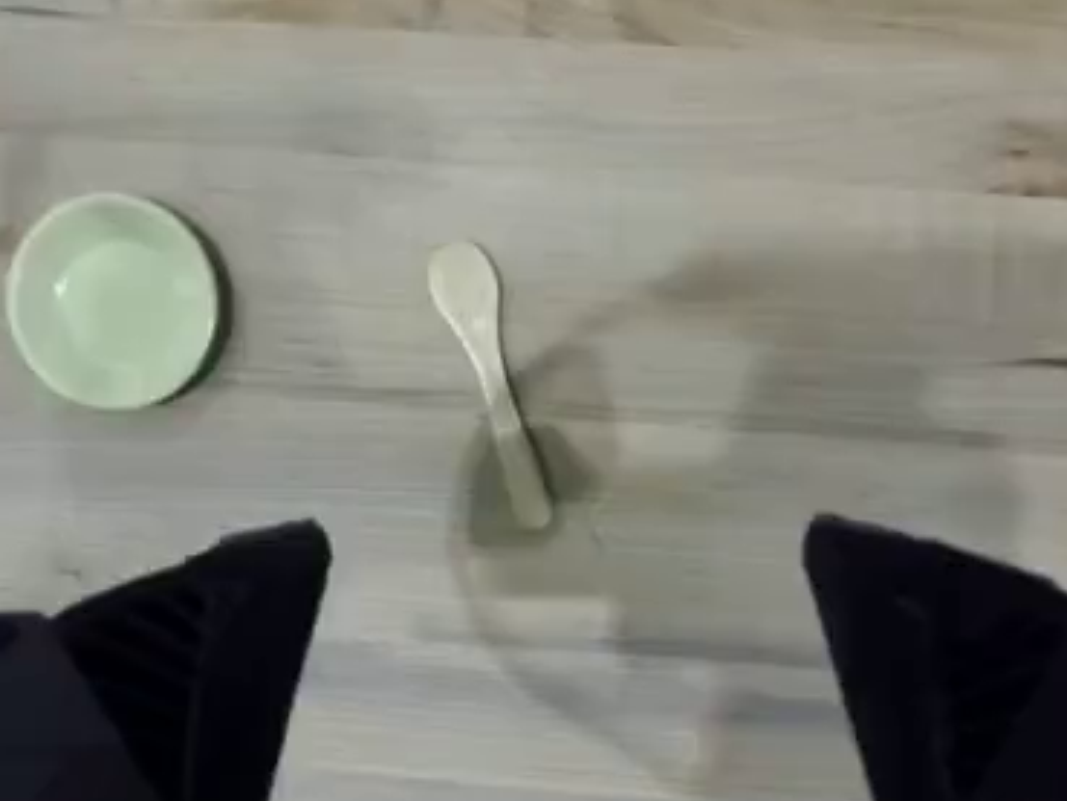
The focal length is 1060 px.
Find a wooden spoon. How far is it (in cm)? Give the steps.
Location: (490, 380)
Endpoints: (454, 243), (520, 524)
Apparent size = sqrt((520 - 454)**2 + (524 - 243)**2) = 289 px
True size ~ 10.8 cm
Distance = focal length * true size / apparent size = 1060 * 10.8 / 289 = 39.6 cm
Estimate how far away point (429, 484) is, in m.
0.403
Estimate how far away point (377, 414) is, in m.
0.401
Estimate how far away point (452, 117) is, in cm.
38.7
